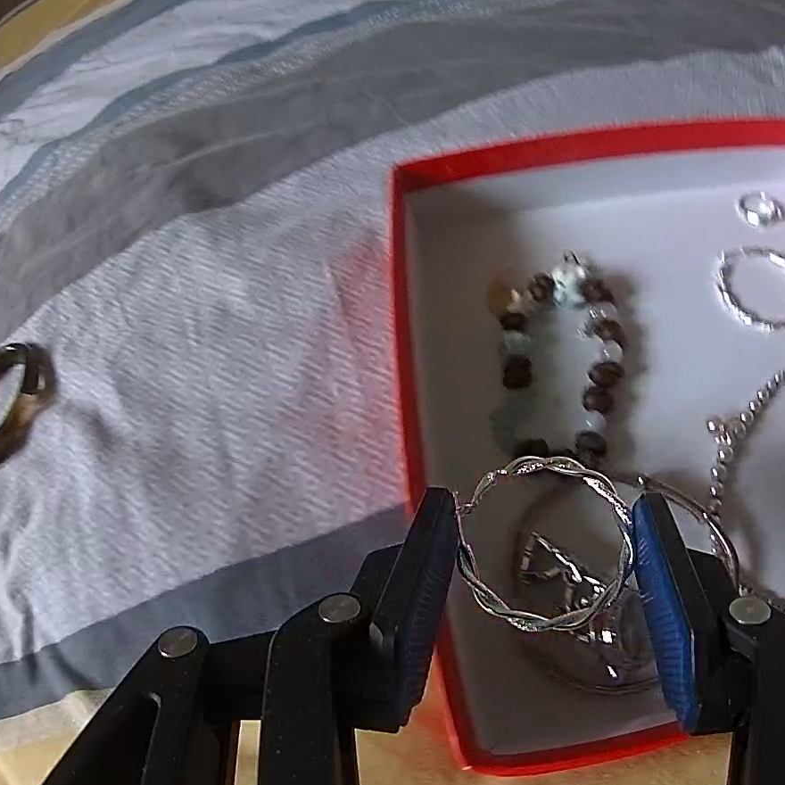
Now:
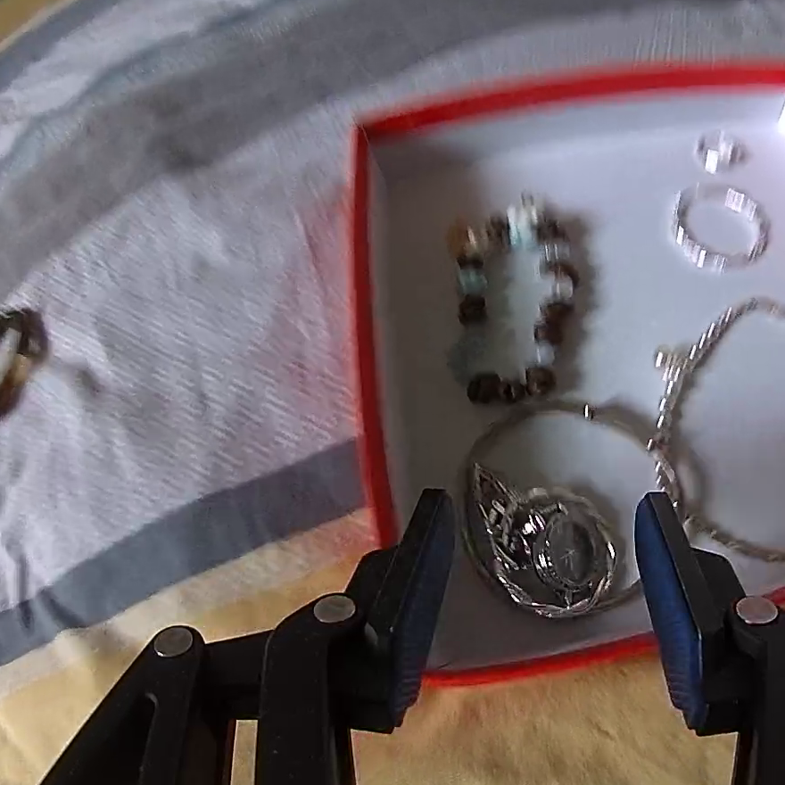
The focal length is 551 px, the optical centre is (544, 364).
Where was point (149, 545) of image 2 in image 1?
[168, 611]
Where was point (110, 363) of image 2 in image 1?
[124, 412]
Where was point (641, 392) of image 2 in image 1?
[695, 460]
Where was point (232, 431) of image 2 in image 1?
[258, 496]
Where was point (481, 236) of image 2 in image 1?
[524, 295]
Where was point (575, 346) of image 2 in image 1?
[626, 412]
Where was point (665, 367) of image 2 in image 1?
[717, 436]
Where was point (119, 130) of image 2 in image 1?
[135, 162]
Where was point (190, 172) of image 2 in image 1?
[211, 212]
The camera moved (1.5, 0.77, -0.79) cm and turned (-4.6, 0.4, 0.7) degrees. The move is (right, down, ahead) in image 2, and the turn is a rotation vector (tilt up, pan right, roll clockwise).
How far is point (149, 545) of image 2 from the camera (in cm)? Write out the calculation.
Match in image 1: (168, 611)
Lens distortion: too large to triangulate
Estimated depth: about 14.6 cm
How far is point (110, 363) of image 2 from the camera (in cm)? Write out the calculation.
Match in image 1: (124, 412)
Lens distortion: too large to triangulate
Estimated depth: about 18.2 cm
